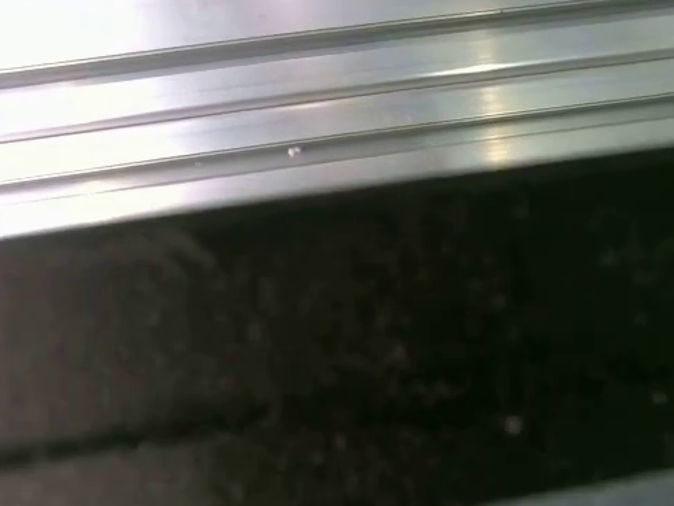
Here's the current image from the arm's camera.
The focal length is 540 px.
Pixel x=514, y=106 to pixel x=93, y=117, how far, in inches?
Roughly 6.1 inches.
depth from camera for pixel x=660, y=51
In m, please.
Roughly 0.208 meters.
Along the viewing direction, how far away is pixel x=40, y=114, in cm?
Roughly 20.0 centimeters.
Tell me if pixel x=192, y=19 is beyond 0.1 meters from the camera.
Yes.
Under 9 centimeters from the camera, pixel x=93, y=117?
No.
